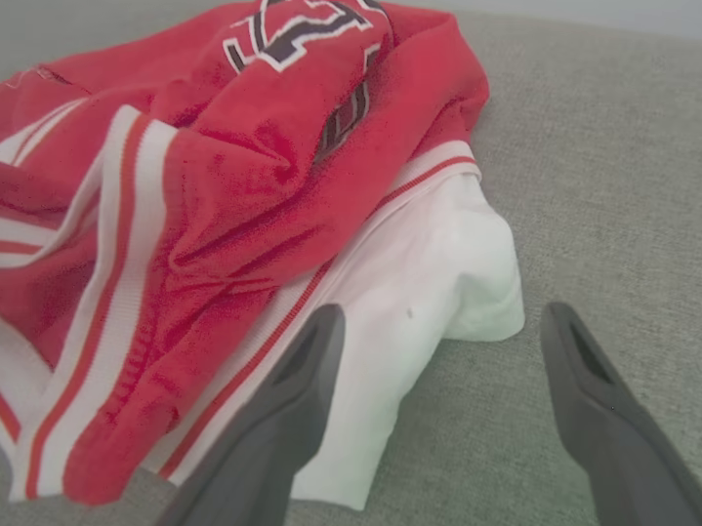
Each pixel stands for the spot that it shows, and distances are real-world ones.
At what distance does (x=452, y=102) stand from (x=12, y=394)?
17.5cm

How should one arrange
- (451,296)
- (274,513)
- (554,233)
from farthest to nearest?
(554,233)
(451,296)
(274,513)

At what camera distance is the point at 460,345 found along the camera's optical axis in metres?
0.17

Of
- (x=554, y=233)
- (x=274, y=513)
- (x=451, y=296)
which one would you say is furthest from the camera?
(x=554, y=233)

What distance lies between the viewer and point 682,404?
14.1cm

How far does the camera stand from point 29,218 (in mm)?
156

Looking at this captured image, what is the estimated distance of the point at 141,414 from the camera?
143 mm

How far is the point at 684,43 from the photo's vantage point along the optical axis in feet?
0.78

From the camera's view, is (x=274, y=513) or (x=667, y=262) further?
(x=667, y=262)

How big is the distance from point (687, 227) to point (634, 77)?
0.333ft

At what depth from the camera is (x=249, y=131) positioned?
0.14m

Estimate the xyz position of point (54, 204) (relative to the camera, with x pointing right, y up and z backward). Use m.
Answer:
(-0.088, 0.018, -0.158)

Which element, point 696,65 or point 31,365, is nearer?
point 31,365

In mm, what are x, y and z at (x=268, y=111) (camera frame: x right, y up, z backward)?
(-24, 45, -146)

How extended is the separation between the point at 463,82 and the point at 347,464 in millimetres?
147

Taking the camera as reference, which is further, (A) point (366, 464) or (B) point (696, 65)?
(B) point (696, 65)

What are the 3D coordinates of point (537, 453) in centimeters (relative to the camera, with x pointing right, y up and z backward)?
(5.8, -5.9, -14.6)

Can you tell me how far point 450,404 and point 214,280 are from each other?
8.5 centimetres

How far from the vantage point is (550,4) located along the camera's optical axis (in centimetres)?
40.3

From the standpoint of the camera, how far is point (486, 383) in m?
0.16

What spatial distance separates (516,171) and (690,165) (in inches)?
2.97

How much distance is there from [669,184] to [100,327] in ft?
0.70

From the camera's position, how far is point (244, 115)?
146mm
